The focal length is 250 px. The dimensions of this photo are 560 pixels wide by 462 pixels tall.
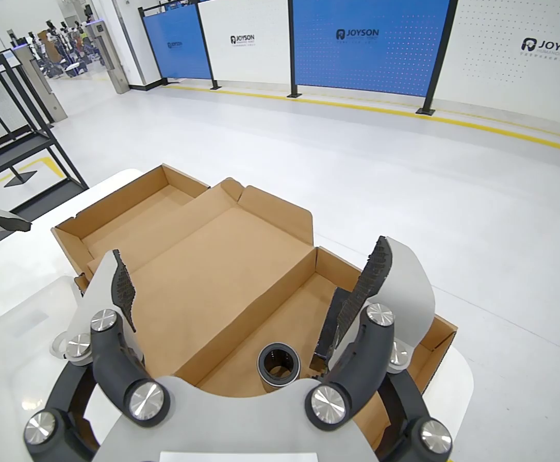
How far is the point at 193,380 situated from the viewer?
31.7 cm

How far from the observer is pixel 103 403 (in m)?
0.306

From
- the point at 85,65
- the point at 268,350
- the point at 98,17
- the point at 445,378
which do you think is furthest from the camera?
the point at 85,65

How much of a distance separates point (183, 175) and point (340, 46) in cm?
236.2

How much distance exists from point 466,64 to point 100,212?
251.4cm

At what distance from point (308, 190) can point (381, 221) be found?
20.52 inches

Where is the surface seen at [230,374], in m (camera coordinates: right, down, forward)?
(-0.073, 0.208, 0.341)

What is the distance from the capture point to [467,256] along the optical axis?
1.245m

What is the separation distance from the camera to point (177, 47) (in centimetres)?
327.3

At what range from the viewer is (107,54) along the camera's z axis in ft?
11.830

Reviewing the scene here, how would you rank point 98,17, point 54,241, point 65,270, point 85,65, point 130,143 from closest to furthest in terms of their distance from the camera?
point 65,270 < point 54,241 < point 130,143 < point 98,17 < point 85,65

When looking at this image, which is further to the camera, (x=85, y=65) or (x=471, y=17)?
(x=85, y=65)

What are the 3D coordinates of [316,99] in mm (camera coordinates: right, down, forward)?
(374, -1388, 2752)

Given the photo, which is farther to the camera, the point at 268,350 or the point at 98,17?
the point at 98,17

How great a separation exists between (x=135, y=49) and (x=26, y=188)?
2.646 metres

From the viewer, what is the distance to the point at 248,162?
204.4 cm

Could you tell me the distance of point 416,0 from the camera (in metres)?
1.796

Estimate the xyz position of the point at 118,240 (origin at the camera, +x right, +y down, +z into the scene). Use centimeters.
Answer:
(-38.0, 2.6, 54.1)

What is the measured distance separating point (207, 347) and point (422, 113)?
2621 mm

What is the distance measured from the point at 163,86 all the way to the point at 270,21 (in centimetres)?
248.6

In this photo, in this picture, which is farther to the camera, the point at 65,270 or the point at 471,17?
the point at 471,17

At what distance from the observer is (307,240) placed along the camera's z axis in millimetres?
416

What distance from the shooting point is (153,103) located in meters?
3.464
